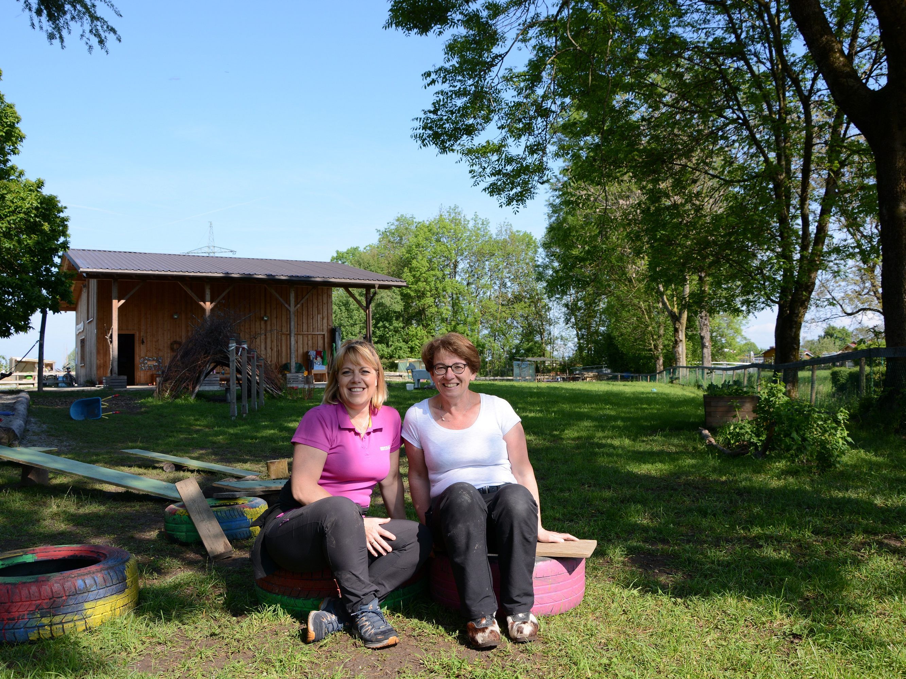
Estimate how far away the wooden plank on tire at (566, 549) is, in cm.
325.0
